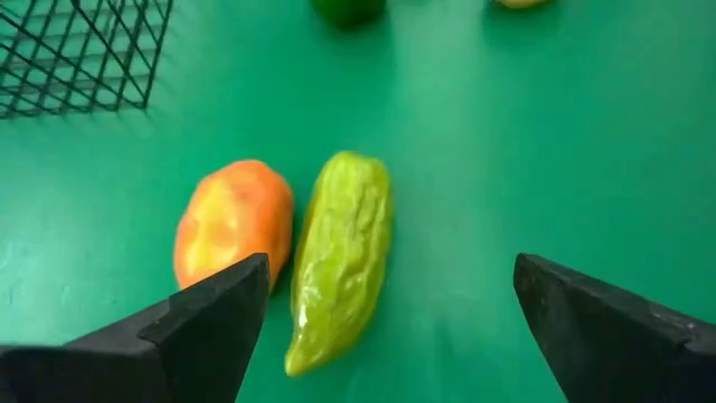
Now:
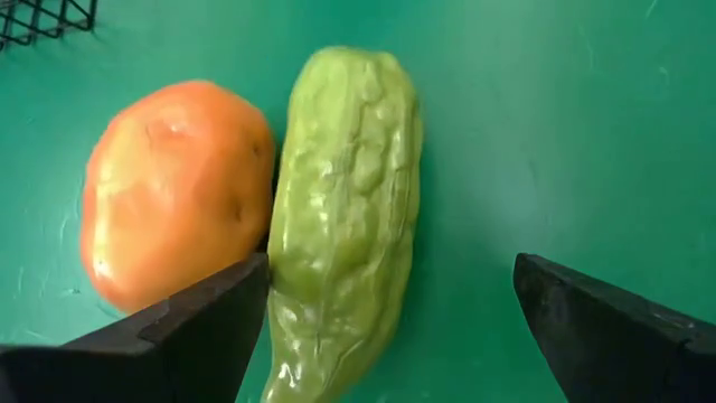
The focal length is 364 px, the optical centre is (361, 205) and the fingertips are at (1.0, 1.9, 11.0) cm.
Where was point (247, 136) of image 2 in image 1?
[283, 196]
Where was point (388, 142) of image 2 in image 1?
[376, 207]
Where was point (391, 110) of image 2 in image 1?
[379, 190]
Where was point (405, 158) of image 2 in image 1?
[385, 216]
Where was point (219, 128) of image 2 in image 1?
[270, 191]
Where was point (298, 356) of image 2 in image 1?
[313, 325]
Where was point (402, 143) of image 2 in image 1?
[383, 208]
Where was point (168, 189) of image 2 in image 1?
[240, 226]
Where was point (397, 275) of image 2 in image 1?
[377, 281]
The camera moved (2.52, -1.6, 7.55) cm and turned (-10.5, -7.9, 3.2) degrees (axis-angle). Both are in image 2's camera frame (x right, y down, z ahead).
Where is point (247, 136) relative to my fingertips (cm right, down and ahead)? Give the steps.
Match in image 1: (283, 196)
Lens distortion: small
With the camera's turn undone = (283, 196) rotated by (10.5, 7.9, -3.2) degrees = (331, 132)
Parallax in x = 331 − 247 = 84 px
Pixels from centre = 331 − 361 = -30 px
Depth = (focal length × move right − pixels from centre × move ahead) ÷ parallax = (364 × 2.52 − (-30) × 7.55) ÷ 84 = (917.28 − (-226.5)) ÷ 84 = 1143.78 ÷ 84 = 13.6 cm
Right of the camera = (x − centre x) × depth ÷ focal length = (247 − 361) × 13.6 ÷ 364 = -4.3 cm
Down from the camera = (y − centre y) × depth ÷ focal length = (136 − 205) × 13.6 ÷ 364 = -2.6 cm
Offset = (right, down, depth) − fingertips = (-4.3, -2.6, 13.6) − (1.0, 1.9, 11.0) = (-5.3, -4.5, 2.6) cm
Would closing now pinch that exact spot? no
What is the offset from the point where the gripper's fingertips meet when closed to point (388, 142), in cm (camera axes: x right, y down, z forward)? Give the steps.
Match in image 1: (376, 207)
Lens distortion: small
With the camera's turn undone = (376, 207) rotated by (10.5, 7.9, -3.2) degrees = (426, 137)
Parallax in x = 426 − 388 = 38 px
Pixels from centre = 426 − 361 = 65 px
Depth = (focal length × move right − pixels from centre × move ahead) ÷ parallax = (364 × 2.52 − 65 × 7.55) ÷ 38 = (917.28 − 490.75) ÷ 38 = 426.53 ÷ 38 = 11.2 cm
Right of the camera = (x − centre x) × depth ÷ focal length = (388 − 361) × 11.2 ÷ 364 = 0.8 cm
Down from the camera = (y − centre y) × depth ÷ focal length = (142 − 205) × 11.2 ÷ 364 = -1.9 cm
Offset = (right, down, depth) − fingertips = (0.8, -1.9, 11.2) − (1.0, 1.9, 11.0) = (-0.2, -3.8, 0.2) cm
Would closing now pinch that exact spot? no
